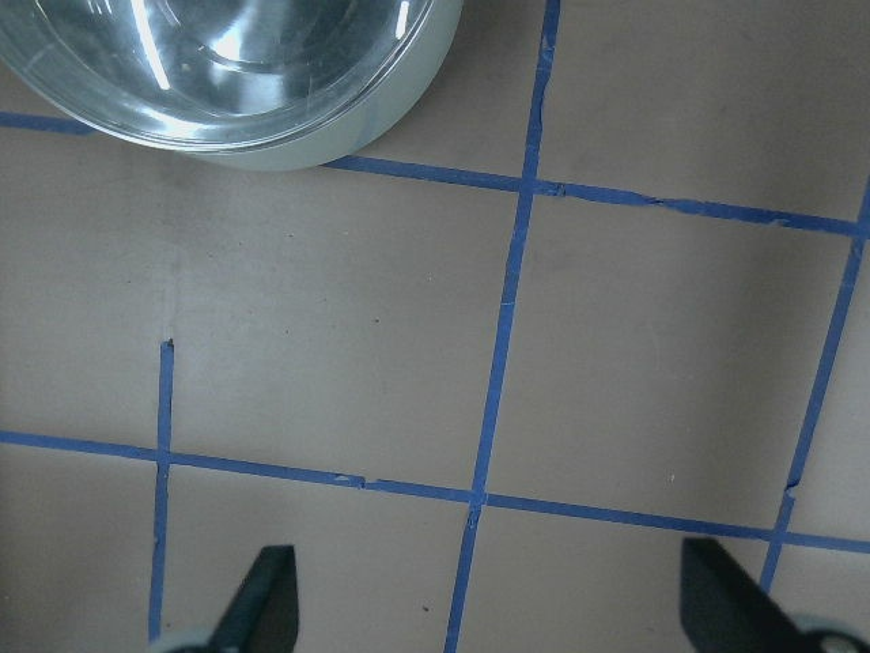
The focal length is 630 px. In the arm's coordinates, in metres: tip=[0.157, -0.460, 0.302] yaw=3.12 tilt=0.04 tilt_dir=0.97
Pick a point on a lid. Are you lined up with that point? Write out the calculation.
Lid: pixel (195, 75)
Where the gripper would land: (465, 343)
Offset right in the picture ≈ -0.162 m
Offset up in the picture ≈ 0.178 m
Picture right, in the arm's axes = (cos(yaw), sin(yaw)) = (cos(3.12), sin(3.12)) = (-1.000, 0.022)
Picture up, in the arm's axes = (-sin(yaw), cos(yaw)) = (-0.022, -1.000)
Move = offset right · picture right + offset up · picture up = -0.162 · (-1.000, 0.022) + 0.178 · (-0.022, -1.000) = (0.158, -0.182) m
New position = tip + move = (0.157, -0.460) + (0.158, -0.182) = (0.315, -0.642) m
Distance to move = √(0.158² + (-0.182)²) = 0.241 m
Lined up (within 0.02 m)? 0.241 ≥ 0.02, so no
